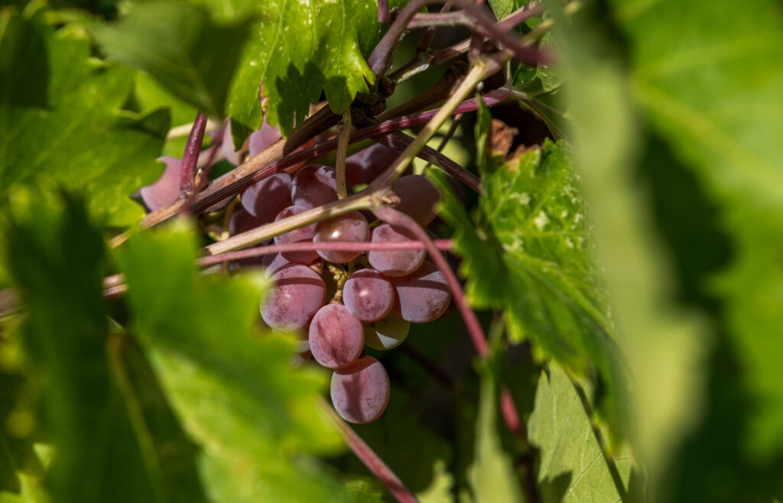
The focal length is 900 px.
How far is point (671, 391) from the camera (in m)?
0.17
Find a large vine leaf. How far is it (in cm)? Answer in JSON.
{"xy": [540, 261], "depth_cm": 24.8}
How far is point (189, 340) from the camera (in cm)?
21.5
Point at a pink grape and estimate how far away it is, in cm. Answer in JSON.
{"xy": [293, 298], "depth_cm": 26.2}
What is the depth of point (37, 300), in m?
0.21
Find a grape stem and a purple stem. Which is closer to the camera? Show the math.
Grape stem: pixel (323, 246), depth ≈ 24.7 cm
Purple stem: pixel (332, 144), depth ≈ 27.4 cm
Compare the depths: 24.7 < 27.4
Answer: grape stem
